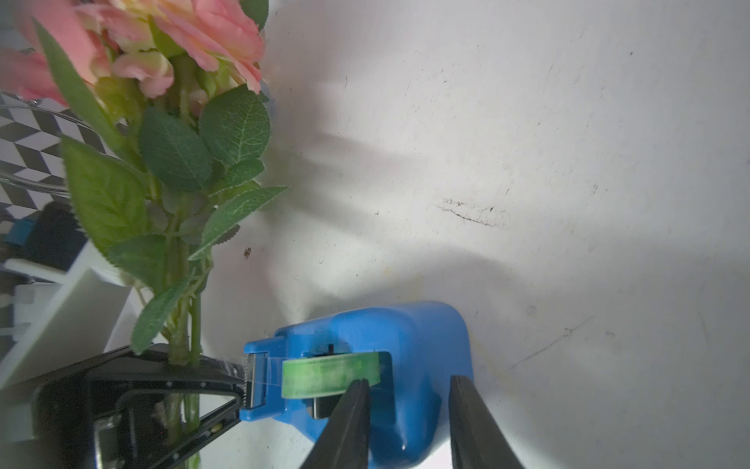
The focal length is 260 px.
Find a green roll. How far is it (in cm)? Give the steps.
Location: (318, 376)
Endpoints: (281, 381), (379, 370)
Size in the image = √((379 − 281)² + (381 − 370)²) = 99 px
True size ≈ 3.6 cm
Distance from the camera = focal length × true size / size in the image = 260 × 3.6 / 99 = 9.5 cm
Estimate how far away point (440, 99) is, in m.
0.16
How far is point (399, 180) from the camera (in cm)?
16.2
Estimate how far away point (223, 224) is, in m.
0.14
